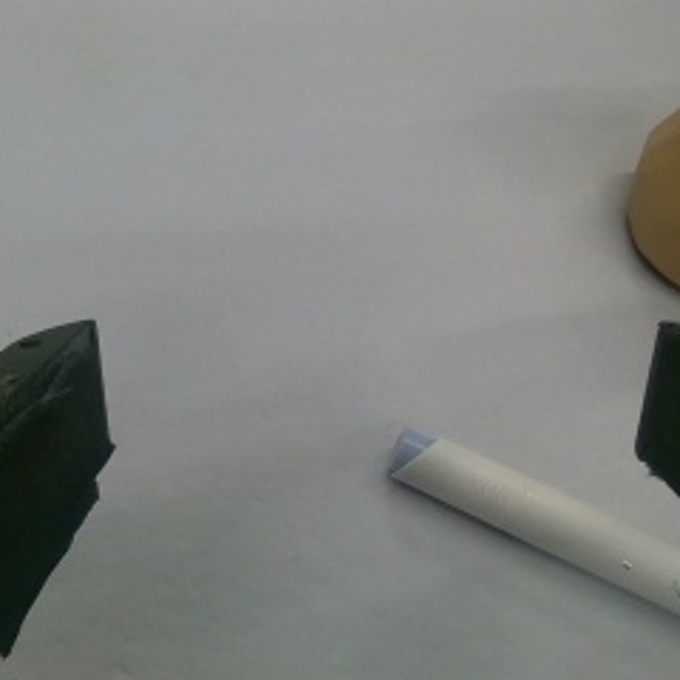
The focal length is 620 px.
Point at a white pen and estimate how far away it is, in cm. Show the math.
Location: (573, 534)
Edges: (634, 597), (660, 543)
Size in the image = √((660 - 634)² + (597 - 543)²) = 60 px
Actual size ≈ 1.3 cm
Depth = focal length × actual size / size in the image = 620 × 1.3 / 60 = 13.4 cm
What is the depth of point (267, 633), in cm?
11.9
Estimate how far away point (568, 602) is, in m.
0.131
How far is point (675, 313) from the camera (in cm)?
18.3
